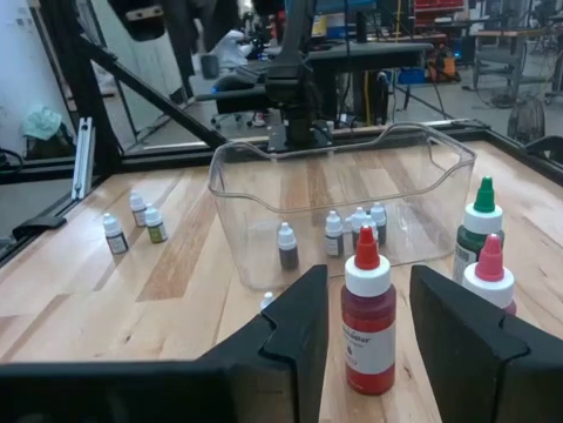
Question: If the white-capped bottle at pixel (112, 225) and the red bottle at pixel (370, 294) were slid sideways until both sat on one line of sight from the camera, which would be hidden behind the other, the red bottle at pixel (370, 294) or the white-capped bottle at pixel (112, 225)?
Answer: the white-capped bottle

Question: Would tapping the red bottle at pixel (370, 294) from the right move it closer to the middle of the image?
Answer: yes

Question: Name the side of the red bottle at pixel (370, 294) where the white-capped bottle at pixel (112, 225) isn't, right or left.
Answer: right

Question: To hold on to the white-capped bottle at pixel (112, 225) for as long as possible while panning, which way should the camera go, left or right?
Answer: left

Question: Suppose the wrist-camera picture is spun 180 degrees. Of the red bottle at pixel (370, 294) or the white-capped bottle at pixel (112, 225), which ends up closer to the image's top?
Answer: the red bottle

